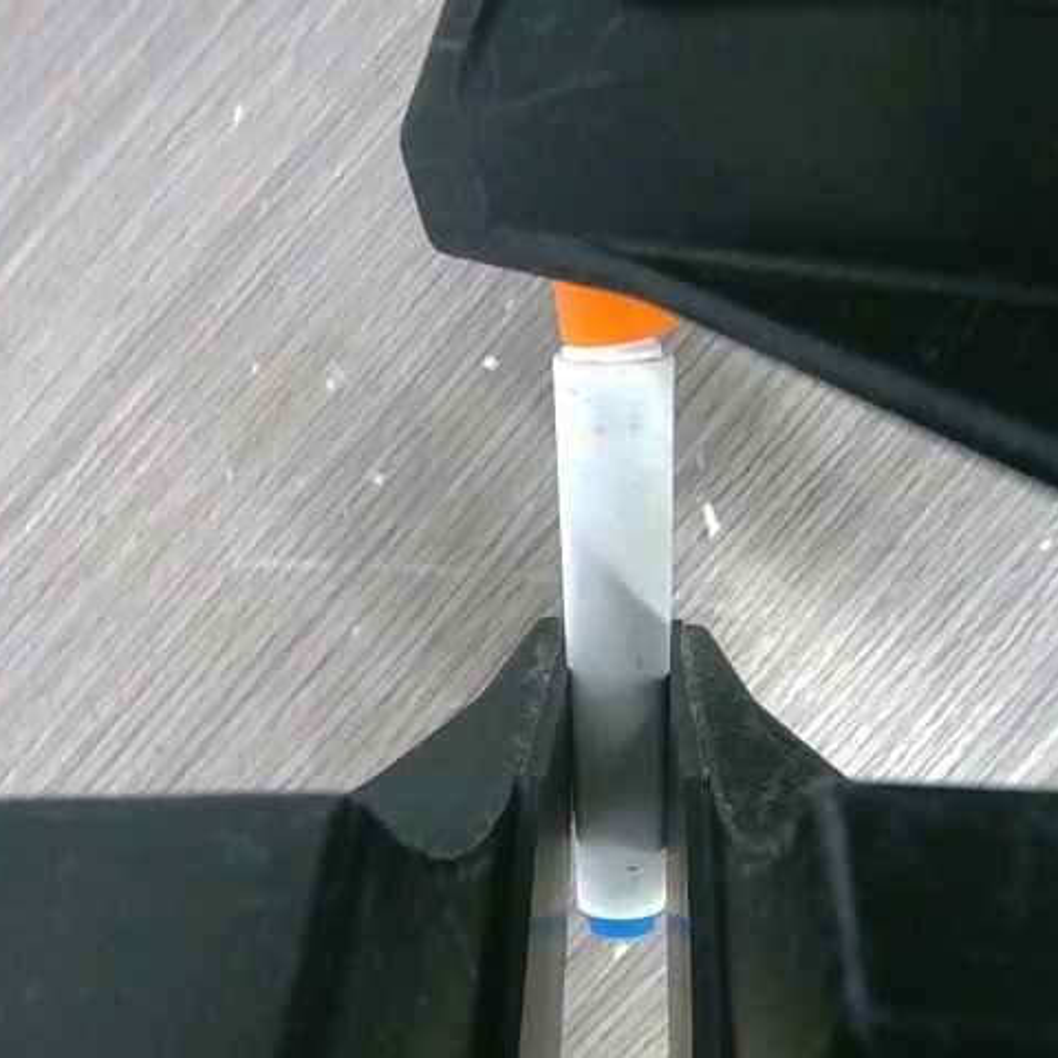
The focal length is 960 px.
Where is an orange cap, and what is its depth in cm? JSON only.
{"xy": [609, 320], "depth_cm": 9.5}
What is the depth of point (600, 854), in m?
0.126
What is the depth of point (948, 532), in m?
0.202
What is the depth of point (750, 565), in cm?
20.2
